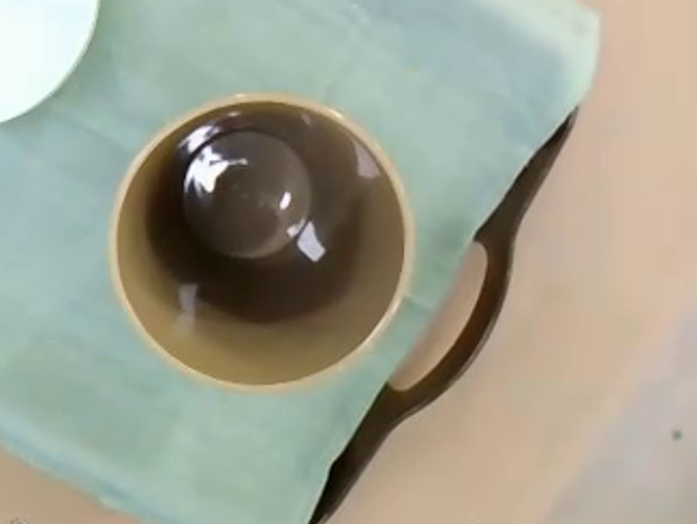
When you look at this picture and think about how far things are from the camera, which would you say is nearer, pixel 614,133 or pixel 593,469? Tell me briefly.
Pixel 614,133, I think.

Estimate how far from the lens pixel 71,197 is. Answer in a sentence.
I'd say 14.1 in.

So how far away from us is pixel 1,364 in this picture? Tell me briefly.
Estimated at 14.2 in.

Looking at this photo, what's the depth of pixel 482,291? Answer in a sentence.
I'd say 14.9 in.

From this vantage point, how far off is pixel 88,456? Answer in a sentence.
That's 14.7 in.

